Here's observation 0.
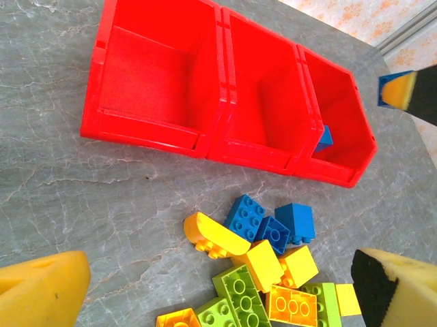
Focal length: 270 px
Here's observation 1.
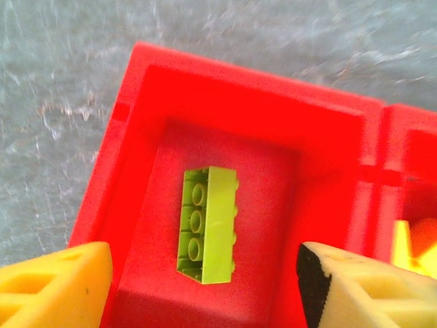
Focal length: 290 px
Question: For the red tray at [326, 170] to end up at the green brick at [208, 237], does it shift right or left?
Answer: left

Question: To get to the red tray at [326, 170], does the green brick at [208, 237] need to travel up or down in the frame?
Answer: up

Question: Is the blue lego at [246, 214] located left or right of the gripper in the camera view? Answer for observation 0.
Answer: right

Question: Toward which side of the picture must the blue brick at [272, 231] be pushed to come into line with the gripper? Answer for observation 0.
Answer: left

